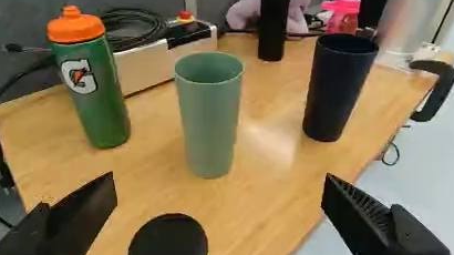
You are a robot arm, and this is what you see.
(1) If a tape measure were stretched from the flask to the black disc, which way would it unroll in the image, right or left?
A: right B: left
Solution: B
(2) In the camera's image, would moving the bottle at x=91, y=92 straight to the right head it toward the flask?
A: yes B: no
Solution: A
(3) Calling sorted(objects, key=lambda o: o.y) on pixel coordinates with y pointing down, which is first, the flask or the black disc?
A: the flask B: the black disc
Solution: A
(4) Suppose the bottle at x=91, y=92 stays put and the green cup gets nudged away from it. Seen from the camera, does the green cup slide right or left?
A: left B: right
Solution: B
